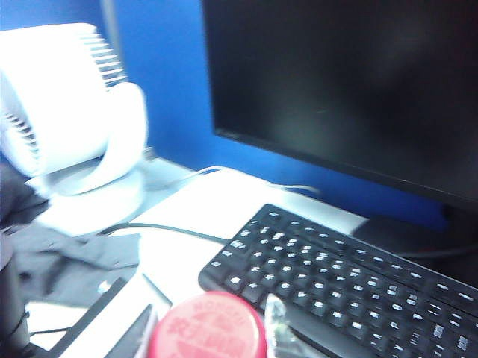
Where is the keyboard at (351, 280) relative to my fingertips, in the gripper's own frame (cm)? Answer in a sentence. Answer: In the gripper frame, the offset from the fingertips to the keyboard at (351, 280) is 11.8 cm to the right, 19.6 cm down and 18.9 cm forward.
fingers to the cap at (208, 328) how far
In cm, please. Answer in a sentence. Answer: The gap between the jaw tips and the cap at (208, 328) is about 0.8 cm.
